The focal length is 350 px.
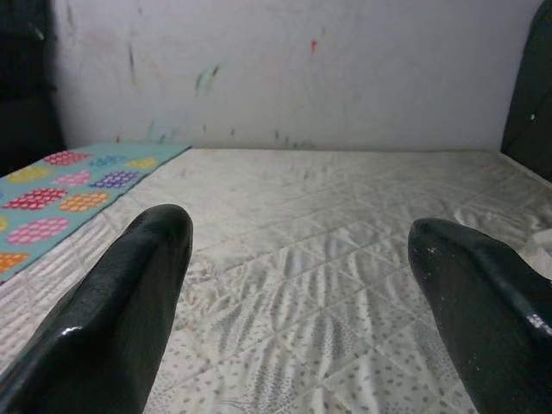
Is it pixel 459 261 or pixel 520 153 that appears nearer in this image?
pixel 459 261

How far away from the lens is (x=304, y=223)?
807mm

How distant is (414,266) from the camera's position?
9.8cm

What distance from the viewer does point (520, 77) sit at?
3.666 ft

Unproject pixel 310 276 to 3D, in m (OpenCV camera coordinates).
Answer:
(0.057, 0.124, 0.624)

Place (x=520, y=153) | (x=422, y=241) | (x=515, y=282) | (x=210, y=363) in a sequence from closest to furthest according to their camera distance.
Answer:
(x=515, y=282), (x=422, y=241), (x=210, y=363), (x=520, y=153)

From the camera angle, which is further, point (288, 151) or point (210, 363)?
point (288, 151)

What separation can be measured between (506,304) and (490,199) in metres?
0.978

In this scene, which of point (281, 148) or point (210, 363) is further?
point (281, 148)

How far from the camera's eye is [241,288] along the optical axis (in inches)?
23.56

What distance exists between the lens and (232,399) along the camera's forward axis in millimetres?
412

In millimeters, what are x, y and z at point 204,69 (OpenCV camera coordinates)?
(-275, -514, 1323)

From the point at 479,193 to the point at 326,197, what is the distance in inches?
16.10

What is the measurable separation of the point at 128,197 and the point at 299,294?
635 mm

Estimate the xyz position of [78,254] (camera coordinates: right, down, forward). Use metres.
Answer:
(-0.408, 0.100, 0.720)

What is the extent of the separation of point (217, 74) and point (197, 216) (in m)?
0.695

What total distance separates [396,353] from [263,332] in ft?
0.601

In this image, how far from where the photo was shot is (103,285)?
0.207ft

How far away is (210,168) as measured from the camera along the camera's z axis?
3.867 ft

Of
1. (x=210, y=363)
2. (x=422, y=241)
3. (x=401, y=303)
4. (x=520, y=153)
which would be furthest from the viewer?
(x=520, y=153)

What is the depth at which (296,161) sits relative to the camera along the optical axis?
121.9 centimetres

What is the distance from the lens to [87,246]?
74.8 cm

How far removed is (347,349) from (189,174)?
81.3 cm
